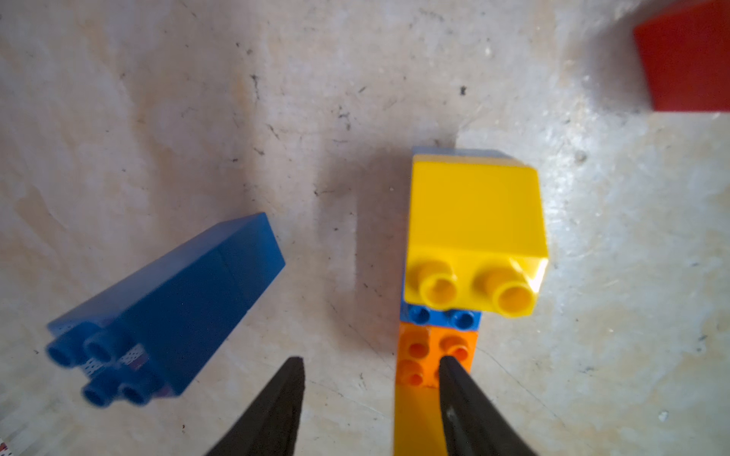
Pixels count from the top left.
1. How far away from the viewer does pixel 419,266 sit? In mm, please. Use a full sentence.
From the lens, pixel 419,266 is about 61 mm away.
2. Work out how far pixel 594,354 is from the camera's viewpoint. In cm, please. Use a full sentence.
The camera is separated from pixel 594,354 by 14.1 cm.
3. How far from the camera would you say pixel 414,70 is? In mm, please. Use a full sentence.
From where the picture was taken, pixel 414,70 is about 104 mm away.
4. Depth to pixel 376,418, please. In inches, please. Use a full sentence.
The range from the camera to pixel 376,418 is 7.4 in.
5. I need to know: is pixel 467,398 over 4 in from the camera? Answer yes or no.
No
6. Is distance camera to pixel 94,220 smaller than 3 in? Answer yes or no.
No
